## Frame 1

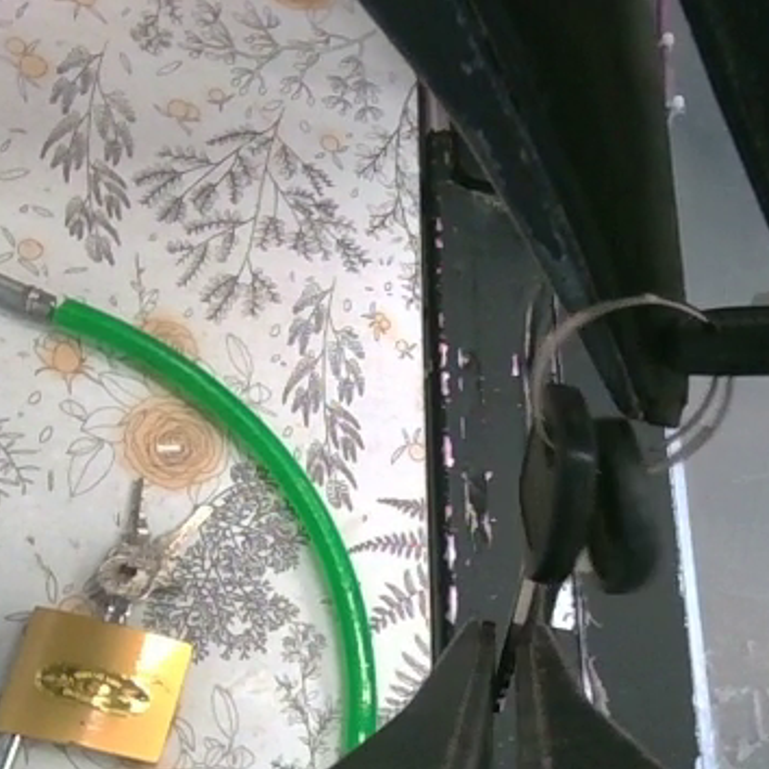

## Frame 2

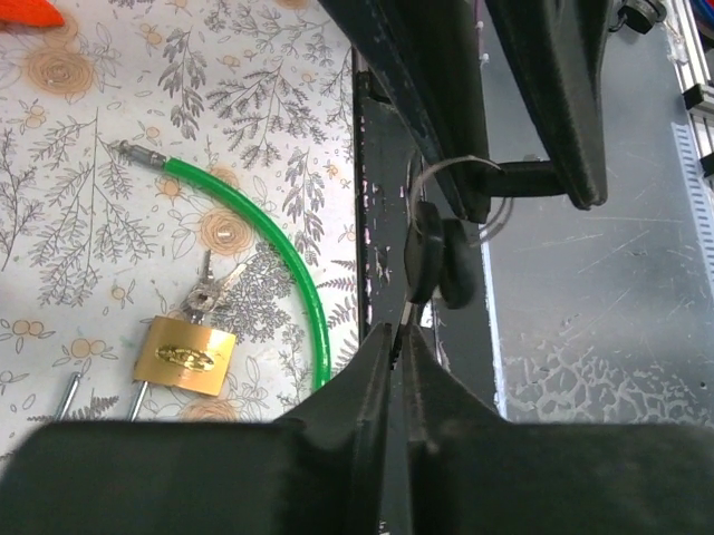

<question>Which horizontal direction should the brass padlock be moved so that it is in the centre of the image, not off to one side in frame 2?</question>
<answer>right</answer>
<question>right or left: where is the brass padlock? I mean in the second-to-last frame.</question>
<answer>left</answer>
